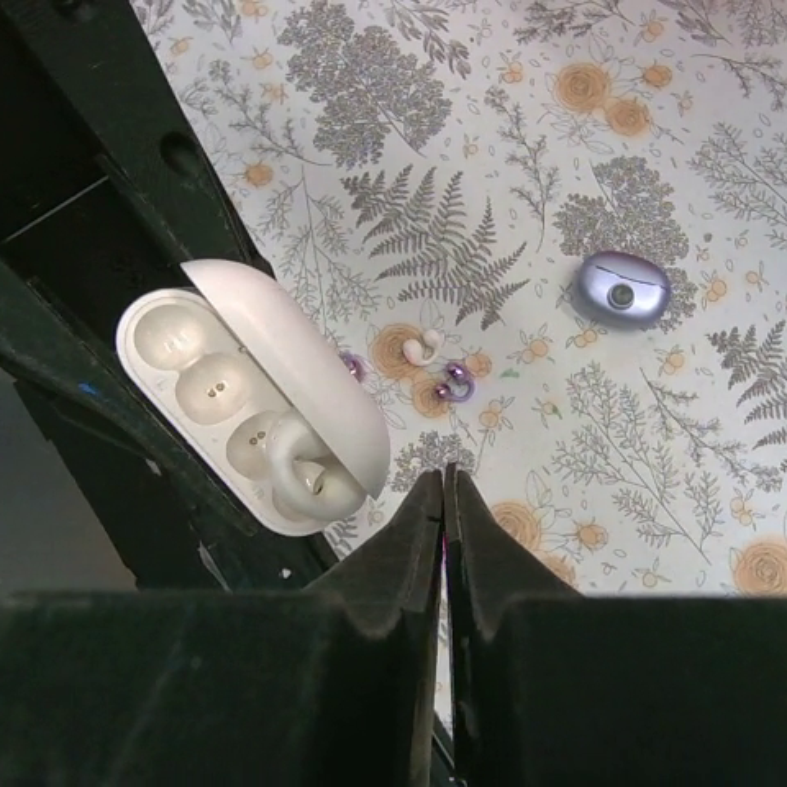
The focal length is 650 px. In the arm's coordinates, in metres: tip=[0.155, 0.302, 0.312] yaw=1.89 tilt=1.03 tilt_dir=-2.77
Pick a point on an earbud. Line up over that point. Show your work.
Earbud: at (330, 495)
Spot straight below the gripper: (484, 496)
Gap right in the image ~ -0.024 m
Gap up in the image ~ -0.003 m
Image right, in the arm's axes = (cos(yaw), sin(yaw)) = (cos(1.89), sin(1.89)) = (-0.314, 0.949)
Image up, in the arm's axes = (-sin(yaw), cos(yaw)) = (-0.949, -0.314)
Move = gap right * image right + gap up * image up = -0.024 * (-0.314, 0.949) + (-0.003) * (-0.949, -0.314) = (0.010, -0.022) m
Goal = tip + move = (0.155, 0.302) + (0.010, -0.022) = (0.165, 0.280) m
Distance to move = sqrt(0.010**2 + (-0.022)**2) = 0.024 m
Lined up before moving (within 0.02 m)? 0.024 >= 0.02, so no
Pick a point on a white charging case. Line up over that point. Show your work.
White charging case: at (225, 356)
Spot straight below the gripper: (484, 496)
Gap right in the image ~ -0.048 m
Gap up in the image ~ 0.029 m
Image right, in the arm's axes = (cos(yaw), sin(yaw)) = (cos(1.89), sin(1.89)) = (-0.314, 0.949)
Image up, in the arm's axes = (-sin(yaw), cos(yaw)) = (-0.949, -0.314)
Move = gap right * image right + gap up * image up = -0.048 * (-0.314, 0.949) + 0.029 * (-0.949, -0.314) = (-0.012, -0.055) m
Goal = tip + move = (0.155, 0.302) + (-0.012, -0.055) = (0.143, 0.247) m
Distance to move = sqrt((-0.012)**2 + (-0.055)**2) = 0.056 m
Lined up before moving (within 0.02 m)? 0.056 >= 0.02, so no
